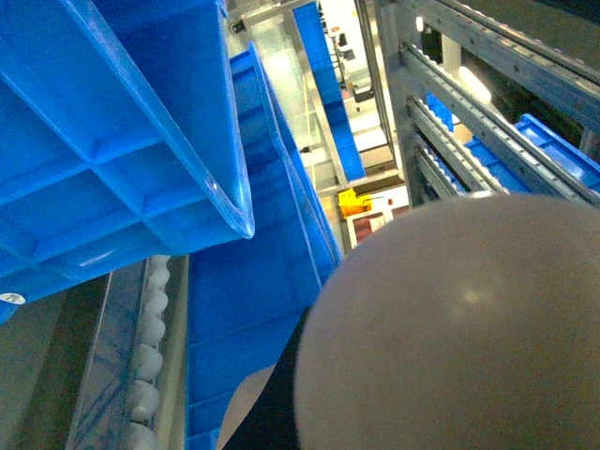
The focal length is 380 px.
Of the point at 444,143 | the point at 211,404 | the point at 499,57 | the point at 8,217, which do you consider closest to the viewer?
the point at 8,217

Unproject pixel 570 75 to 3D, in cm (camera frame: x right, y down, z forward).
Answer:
(29.1, -17.5, 41.6)

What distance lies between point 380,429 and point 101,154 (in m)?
0.107

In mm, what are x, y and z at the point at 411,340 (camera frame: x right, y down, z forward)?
(17, 18, 61)

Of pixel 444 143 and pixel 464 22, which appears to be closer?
pixel 464 22

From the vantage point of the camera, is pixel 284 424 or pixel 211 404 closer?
pixel 284 424

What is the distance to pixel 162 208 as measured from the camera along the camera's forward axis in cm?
13.6

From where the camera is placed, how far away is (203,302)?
0.428 meters

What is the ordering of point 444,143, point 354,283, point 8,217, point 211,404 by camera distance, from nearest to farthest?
point 354,283 → point 8,217 → point 211,404 → point 444,143

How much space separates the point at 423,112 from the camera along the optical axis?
3.338 feet

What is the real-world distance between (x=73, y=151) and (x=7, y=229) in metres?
0.046

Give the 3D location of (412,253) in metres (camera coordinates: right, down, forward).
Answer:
(0.019, 0.004, 0.069)

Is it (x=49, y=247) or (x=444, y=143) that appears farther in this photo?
(x=444, y=143)

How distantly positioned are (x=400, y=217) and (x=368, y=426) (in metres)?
0.040

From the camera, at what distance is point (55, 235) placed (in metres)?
0.140

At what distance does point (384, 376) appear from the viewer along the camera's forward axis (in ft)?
0.203

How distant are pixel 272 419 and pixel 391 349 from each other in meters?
0.032

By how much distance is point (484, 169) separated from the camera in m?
0.751

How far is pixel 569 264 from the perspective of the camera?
60 millimetres

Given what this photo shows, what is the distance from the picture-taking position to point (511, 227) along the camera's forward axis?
0.065m

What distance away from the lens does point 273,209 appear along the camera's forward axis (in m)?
0.516

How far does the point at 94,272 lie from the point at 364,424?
15.0 cm

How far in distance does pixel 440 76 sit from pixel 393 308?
87.3 cm
